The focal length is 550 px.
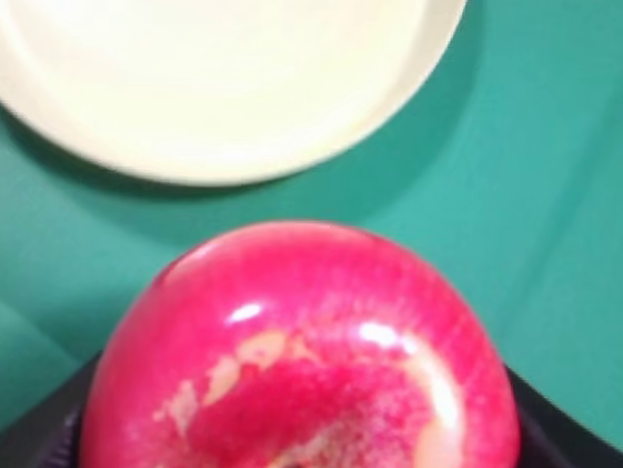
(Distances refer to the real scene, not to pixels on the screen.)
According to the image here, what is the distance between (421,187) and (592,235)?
0.237 feet

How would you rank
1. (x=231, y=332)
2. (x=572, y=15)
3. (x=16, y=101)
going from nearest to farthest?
(x=231, y=332)
(x=16, y=101)
(x=572, y=15)

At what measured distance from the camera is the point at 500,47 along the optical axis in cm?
23.6

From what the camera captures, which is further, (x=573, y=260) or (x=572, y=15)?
(x=572, y=15)

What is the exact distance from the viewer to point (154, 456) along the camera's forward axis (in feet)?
0.242

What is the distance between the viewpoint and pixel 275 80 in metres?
0.215

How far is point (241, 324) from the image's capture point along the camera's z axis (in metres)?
0.075

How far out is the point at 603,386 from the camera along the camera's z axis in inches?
8.49

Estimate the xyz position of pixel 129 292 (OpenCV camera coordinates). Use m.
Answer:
(-0.066, 0.021, 0.197)

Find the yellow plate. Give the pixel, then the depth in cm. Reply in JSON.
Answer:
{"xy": [139, 121], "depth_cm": 20.5}

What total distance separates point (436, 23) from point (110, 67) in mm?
126

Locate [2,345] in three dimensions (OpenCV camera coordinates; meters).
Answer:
(-0.107, 0.038, 0.188)

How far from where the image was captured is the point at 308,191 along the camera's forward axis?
0.697 feet

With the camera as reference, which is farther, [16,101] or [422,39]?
[422,39]

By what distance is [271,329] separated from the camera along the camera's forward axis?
75 millimetres

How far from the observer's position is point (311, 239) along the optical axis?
8.5cm

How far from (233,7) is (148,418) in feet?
0.609
